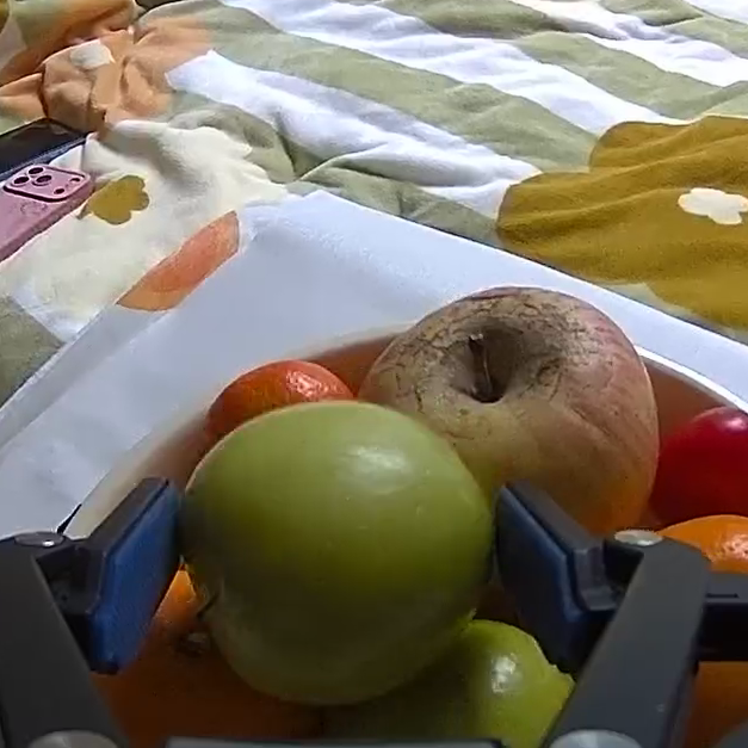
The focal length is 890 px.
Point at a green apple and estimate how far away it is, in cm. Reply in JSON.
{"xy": [335, 535], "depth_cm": 11.8}
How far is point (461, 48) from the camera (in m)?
0.787
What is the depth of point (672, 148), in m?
0.646
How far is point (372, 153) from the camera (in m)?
0.685
